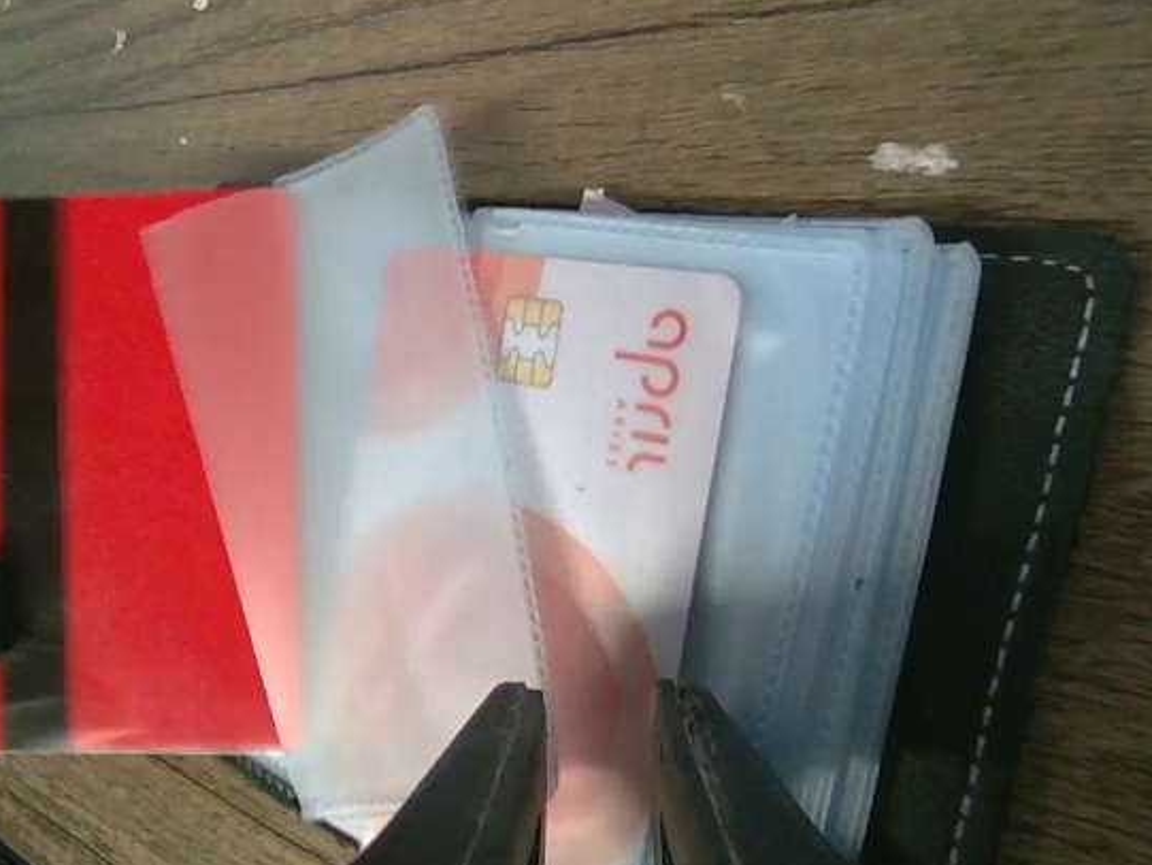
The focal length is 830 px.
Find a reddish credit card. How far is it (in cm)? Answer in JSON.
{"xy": [77, 474], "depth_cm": 12.6}
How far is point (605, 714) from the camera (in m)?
0.097
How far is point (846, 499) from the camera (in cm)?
8.5
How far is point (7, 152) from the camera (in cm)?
22.4
